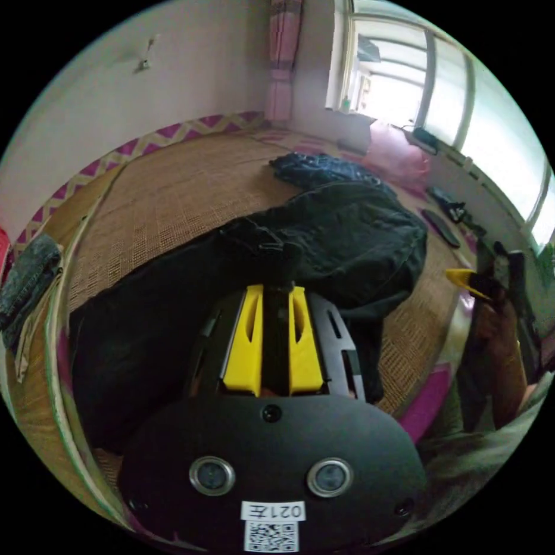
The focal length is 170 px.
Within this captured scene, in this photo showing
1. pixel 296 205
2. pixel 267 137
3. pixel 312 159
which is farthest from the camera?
pixel 267 137

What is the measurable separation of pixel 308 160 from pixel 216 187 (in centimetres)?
35.5

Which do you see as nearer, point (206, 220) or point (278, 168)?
point (206, 220)

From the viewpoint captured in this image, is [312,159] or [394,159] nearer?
[312,159]

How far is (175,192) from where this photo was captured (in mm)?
519

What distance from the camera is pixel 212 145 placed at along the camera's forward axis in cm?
100.6

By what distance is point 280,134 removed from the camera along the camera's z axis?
1.322 m

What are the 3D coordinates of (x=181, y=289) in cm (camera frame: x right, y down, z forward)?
(-15.7, 1.8, 25.1)

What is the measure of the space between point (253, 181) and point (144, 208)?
41.0 centimetres

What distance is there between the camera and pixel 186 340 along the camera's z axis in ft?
0.669

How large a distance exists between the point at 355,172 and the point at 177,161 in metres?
0.994

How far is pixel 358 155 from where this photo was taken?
105.9 centimetres

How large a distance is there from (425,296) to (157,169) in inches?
53.19

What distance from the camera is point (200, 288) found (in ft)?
0.831

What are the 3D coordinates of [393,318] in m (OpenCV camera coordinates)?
(0.233, 0.080, 0.284)

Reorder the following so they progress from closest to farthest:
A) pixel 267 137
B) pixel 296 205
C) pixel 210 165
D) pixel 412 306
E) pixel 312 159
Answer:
pixel 412 306 → pixel 296 205 → pixel 312 159 → pixel 210 165 → pixel 267 137

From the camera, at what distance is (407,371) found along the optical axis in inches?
8.86

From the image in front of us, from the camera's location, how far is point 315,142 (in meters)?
1.181

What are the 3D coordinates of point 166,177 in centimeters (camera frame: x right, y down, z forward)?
(-52.9, -48.4, 62.4)

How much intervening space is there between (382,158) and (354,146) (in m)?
0.581

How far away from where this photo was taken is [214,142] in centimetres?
107.5

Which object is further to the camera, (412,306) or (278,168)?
(278,168)

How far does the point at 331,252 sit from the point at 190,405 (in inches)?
12.46
